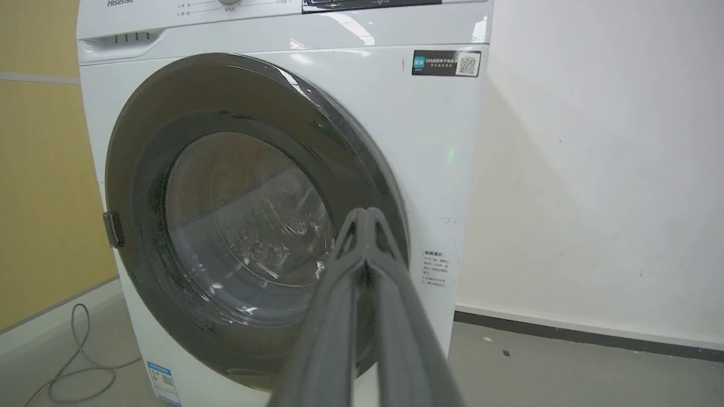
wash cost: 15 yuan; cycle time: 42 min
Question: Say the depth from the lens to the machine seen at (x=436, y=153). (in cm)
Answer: 30.7cm

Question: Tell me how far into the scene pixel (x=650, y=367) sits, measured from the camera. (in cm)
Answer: 72.8cm

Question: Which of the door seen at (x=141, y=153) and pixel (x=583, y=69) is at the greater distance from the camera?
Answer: Pixel (x=583, y=69)

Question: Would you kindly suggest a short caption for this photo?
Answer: Gripper facing a washing machine

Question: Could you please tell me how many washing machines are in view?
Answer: There is one washing machine in view.

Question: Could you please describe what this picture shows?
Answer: A white front-loading appliance with a round, dark-rimmed door stands on a grey floor against a pale wall, with a grey gripper in the foreground.

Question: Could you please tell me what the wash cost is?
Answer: The wash cost is 15 yuan.

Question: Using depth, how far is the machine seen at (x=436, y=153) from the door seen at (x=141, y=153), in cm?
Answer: 41.5cm

